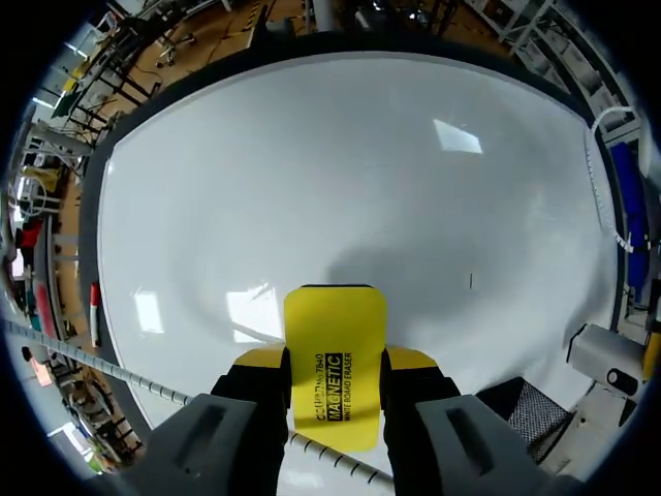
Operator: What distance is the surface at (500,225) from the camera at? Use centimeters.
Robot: 15
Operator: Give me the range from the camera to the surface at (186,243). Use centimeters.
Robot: 16
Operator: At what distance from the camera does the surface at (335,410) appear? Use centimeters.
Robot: 9
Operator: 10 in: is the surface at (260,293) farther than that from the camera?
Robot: No.
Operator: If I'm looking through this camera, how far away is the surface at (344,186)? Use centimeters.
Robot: 16
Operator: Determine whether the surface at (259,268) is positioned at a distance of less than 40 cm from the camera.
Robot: Yes.
